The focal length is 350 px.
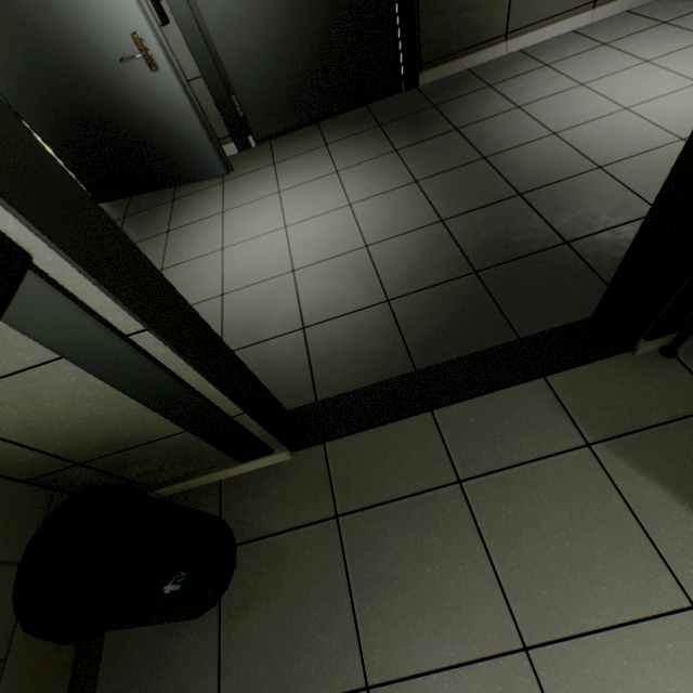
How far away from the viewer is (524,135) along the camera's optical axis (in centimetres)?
250

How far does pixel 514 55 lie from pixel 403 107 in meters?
1.17

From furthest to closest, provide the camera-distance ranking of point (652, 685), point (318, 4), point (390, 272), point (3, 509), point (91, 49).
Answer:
1. point (318, 4)
2. point (91, 49)
3. point (390, 272)
4. point (3, 509)
5. point (652, 685)

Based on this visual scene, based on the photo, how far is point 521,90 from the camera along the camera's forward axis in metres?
2.86

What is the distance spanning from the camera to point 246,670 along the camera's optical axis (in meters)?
1.17

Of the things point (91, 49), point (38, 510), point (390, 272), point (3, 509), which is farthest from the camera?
point (91, 49)

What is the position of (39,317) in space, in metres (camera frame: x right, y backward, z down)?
(-0.62, -0.70, -0.06)

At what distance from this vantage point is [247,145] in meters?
3.43

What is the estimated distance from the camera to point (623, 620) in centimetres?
103

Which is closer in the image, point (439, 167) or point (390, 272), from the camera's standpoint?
point (390, 272)

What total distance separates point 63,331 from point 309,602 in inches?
46.1

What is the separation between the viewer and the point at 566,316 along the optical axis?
1626 mm

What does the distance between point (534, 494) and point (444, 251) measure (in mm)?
1352

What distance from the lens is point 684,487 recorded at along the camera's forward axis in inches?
46.1

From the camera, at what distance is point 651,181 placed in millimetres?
1972

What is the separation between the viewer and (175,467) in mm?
1426

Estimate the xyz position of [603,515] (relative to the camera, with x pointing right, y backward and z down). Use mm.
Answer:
(876, -1181, 577)

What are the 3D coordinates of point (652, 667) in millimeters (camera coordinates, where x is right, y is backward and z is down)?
(855, -969, 898)

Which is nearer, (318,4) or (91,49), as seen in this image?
(91,49)

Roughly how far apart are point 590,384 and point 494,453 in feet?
1.65

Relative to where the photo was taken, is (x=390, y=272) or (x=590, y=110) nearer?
(x=390, y=272)

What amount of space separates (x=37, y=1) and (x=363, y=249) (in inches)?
105

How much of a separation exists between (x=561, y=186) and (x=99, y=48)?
3.27 meters
